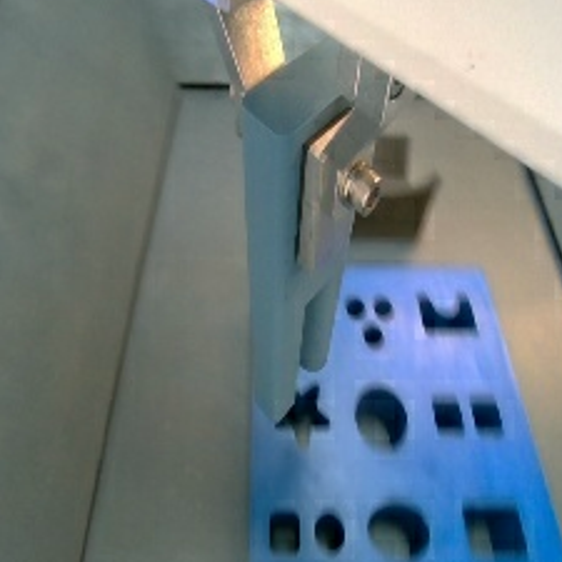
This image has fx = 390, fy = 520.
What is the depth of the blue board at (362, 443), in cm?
31.3
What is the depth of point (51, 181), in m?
0.38
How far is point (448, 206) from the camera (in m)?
0.49
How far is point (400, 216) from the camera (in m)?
0.45
